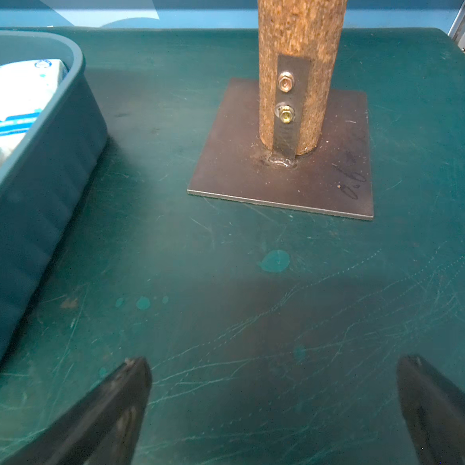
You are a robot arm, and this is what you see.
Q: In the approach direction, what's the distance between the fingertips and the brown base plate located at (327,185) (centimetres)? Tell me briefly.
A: About 14.6 cm, forward only.
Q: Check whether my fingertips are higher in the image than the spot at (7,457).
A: Yes.
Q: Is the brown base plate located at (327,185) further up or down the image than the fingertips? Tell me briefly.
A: In the image, the brown base plate located at (327,185) appears further up.
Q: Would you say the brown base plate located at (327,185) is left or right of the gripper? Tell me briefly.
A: Right, judging by the image.
